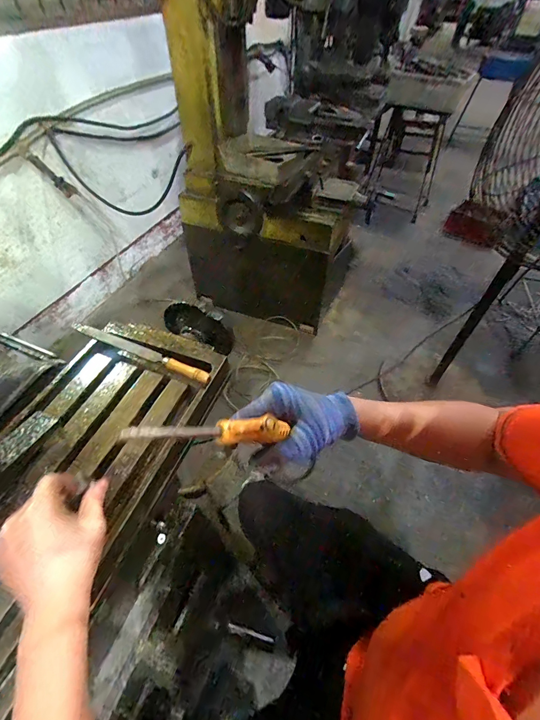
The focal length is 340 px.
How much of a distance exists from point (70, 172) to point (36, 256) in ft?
1.327

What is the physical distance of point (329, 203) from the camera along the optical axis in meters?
1.338

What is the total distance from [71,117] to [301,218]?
1.129 meters

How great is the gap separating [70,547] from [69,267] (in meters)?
1.779

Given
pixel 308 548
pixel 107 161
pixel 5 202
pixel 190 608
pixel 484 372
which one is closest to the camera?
pixel 190 608

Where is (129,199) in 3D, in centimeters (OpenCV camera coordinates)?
(-76.5, -87.5, 182.5)

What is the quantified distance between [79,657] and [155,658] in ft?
1.005

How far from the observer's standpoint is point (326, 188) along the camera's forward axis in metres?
1.361

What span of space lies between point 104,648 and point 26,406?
35.0cm

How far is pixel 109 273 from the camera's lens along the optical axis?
1914 millimetres

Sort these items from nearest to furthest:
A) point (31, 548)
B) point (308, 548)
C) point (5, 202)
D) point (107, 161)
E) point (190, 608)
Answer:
point (31, 548), point (190, 608), point (308, 548), point (5, 202), point (107, 161)

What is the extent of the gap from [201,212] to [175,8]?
0.670 metres

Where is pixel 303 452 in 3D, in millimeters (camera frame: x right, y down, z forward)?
(30, 82, 300)

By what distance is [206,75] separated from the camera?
1.201 m

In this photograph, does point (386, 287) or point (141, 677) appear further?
point (386, 287)

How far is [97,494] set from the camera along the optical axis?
32.7 centimetres

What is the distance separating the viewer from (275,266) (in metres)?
1.679

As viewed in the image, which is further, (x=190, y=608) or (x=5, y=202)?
(x=5, y=202)

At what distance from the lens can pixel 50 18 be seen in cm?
132.9

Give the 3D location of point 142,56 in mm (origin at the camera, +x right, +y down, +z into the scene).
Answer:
(-560, -1337, 1479)

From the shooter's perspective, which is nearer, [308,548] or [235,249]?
[308,548]

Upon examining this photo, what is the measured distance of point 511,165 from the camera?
0.690m

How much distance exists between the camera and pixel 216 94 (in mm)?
1240
